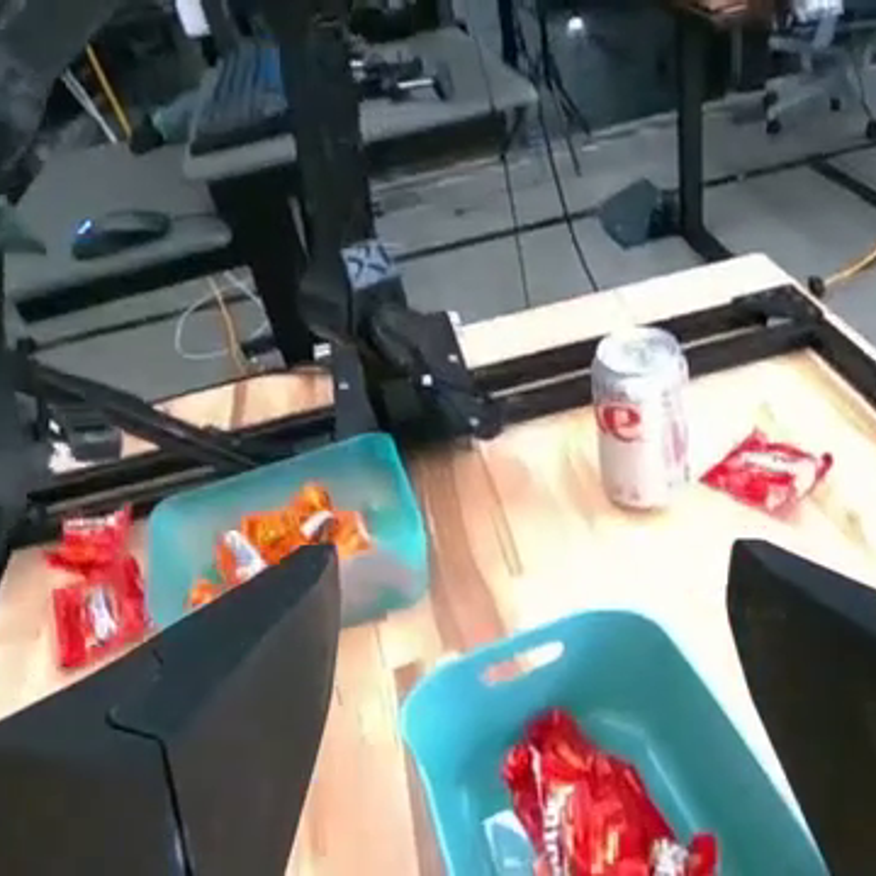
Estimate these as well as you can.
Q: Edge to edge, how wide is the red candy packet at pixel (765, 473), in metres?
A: 0.066 m.
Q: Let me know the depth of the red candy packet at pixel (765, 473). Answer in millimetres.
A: 582 mm.
